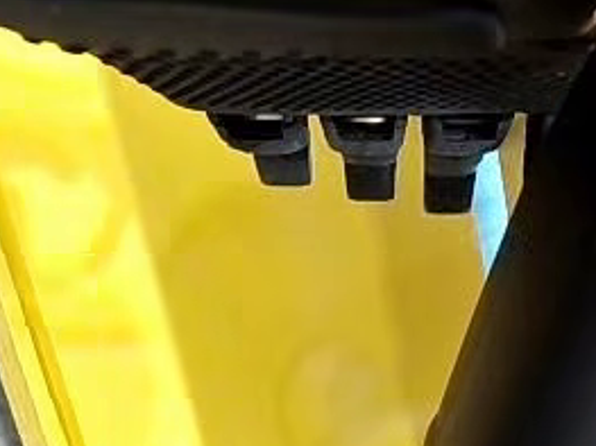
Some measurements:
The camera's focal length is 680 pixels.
In camera coordinates, the spot at x=230, y=10 has a depth of 6.3 centimetres.
The spot at x=569, y=73 appears at a camera distance of 7.2 centimetres.
The spot at x=556, y=182 appears at a camera distance of 6.5 centimetres.
Out of the spot at x=146, y=444 and the spot at x=298, y=159, the one further from the camera is the spot at x=146, y=444.
